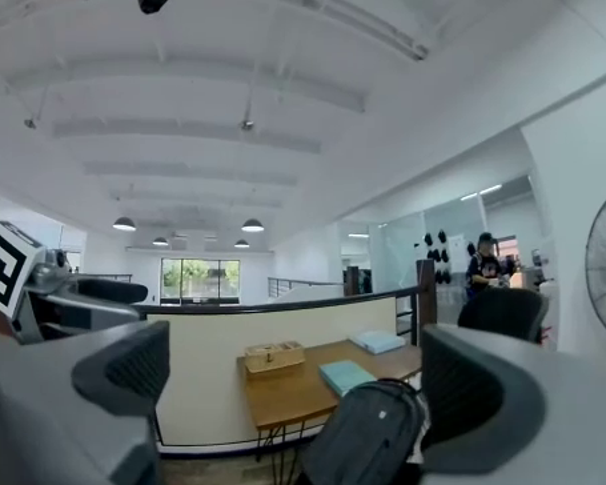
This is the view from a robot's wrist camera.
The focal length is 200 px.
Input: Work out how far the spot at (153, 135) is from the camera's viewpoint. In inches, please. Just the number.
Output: 104.7
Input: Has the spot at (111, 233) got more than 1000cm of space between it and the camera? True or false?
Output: false
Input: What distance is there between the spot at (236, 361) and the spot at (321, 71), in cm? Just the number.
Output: 314.4
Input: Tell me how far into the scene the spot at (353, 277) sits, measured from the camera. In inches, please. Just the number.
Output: 127.1
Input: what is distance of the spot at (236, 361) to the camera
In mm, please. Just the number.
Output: 1094
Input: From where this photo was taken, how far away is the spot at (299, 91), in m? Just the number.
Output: 2.232
